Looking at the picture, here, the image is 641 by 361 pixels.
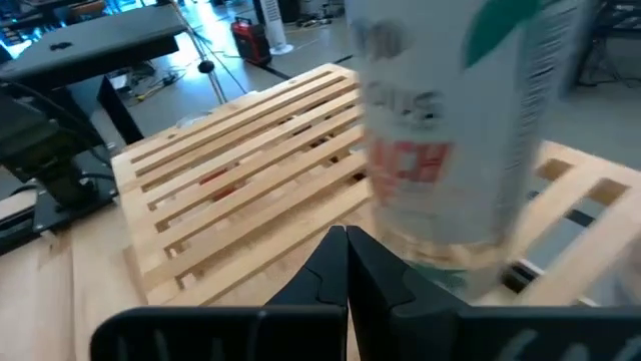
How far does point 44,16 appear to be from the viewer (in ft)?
9.520

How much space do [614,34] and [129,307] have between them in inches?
114.36

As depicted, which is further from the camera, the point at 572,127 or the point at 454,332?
the point at 572,127

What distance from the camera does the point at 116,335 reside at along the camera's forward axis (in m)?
0.036

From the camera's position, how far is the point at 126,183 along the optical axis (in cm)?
26.6

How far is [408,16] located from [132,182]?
259 millimetres

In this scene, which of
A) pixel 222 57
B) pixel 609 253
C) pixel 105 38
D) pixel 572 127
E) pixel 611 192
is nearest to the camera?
pixel 609 253

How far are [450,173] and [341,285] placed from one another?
55 mm

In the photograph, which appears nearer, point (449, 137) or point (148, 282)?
point (449, 137)

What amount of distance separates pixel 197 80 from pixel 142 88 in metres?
0.599

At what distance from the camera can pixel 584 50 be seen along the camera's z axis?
201.3cm

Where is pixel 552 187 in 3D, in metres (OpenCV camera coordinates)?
(0.138, 0.002, 0.188)

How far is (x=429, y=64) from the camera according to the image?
3.15 inches

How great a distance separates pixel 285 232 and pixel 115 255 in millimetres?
372

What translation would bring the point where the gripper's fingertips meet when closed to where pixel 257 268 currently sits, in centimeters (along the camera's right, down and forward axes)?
(-4.3, 2.8, 6.9)

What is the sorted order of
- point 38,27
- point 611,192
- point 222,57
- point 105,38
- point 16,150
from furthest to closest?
point 222,57
point 38,27
point 105,38
point 16,150
point 611,192

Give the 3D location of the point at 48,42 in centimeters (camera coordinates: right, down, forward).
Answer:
(-79.7, -41.8, 95.5)

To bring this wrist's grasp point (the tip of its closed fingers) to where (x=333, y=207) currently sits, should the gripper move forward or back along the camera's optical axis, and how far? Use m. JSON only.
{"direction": "forward", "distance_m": 0.096}

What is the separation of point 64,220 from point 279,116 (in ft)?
1.387

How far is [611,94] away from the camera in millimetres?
1988

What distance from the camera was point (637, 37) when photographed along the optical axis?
2.011 m

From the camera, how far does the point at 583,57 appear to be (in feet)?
6.671

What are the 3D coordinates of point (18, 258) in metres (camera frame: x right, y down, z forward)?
(-0.444, 0.112, 0.478)

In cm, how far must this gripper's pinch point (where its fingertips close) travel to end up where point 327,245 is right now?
2.2

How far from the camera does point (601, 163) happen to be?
0.189 meters

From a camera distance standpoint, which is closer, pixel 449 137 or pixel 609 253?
pixel 449 137

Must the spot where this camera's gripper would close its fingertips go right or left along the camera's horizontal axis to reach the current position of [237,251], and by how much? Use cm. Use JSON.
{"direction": "left", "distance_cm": 5.8}
